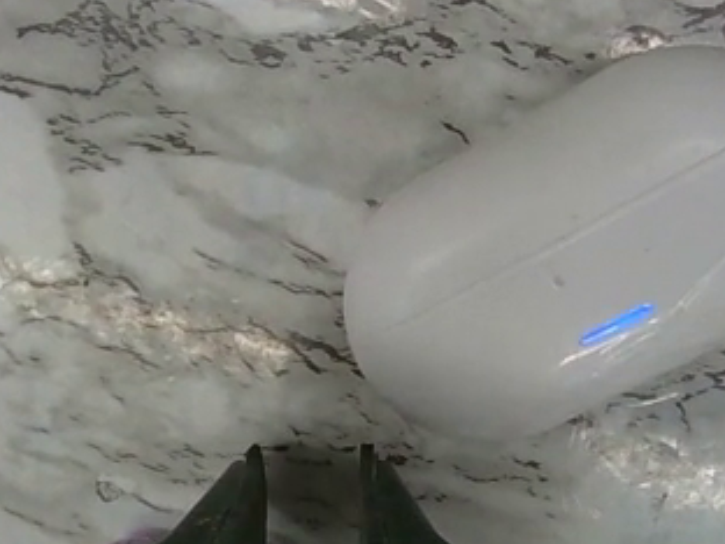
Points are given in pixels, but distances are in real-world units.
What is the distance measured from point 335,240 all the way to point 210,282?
0.022 m

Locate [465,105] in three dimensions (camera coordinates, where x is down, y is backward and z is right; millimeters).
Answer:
(-24, -137, 15)

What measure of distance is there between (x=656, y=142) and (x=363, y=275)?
0.134ft

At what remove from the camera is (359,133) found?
0.140 metres

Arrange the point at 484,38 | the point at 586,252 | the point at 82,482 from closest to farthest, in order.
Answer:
the point at 586,252, the point at 484,38, the point at 82,482

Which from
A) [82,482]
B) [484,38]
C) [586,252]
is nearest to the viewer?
[586,252]

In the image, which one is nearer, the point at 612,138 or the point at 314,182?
the point at 612,138

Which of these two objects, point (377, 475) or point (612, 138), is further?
point (377, 475)

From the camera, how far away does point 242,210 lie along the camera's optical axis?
144 mm

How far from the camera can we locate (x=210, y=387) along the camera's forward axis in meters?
0.150

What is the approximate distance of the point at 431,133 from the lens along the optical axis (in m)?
0.138

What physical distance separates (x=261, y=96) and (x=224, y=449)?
5.8cm

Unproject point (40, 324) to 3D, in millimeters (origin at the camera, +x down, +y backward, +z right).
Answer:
(9, -152, -54)

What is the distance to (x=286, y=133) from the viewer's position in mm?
141

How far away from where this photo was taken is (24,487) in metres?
0.158

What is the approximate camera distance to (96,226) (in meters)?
0.147

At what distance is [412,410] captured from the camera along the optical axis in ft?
0.419

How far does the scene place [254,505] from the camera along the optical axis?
13.8 centimetres

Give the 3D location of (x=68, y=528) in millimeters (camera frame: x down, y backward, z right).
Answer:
(46, -159, -53)

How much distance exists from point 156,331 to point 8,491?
0.043 metres

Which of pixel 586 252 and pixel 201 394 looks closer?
pixel 586 252

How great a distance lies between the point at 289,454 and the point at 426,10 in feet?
0.239

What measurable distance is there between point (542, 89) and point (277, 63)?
0.039 meters
